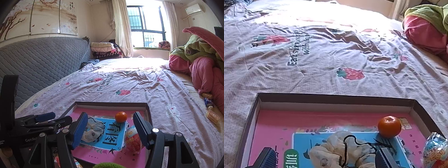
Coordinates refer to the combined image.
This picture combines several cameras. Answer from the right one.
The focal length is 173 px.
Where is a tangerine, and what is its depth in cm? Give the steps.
Position in the image: (389, 126)
Edges: (389, 115), (389, 138)
Size in the image = 138 - 115 = 23 px
True size ≈ 3.7 cm
Distance = focal length · true size / size in the image = 173 · 3.7 / 23 = 27.8 cm
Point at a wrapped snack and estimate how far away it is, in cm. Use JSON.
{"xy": [439, 158], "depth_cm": 18.4}
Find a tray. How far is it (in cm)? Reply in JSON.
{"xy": [247, 134], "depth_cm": 21.0}
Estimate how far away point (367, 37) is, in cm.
66.3
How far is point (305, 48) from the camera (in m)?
0.485
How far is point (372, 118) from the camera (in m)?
0.301
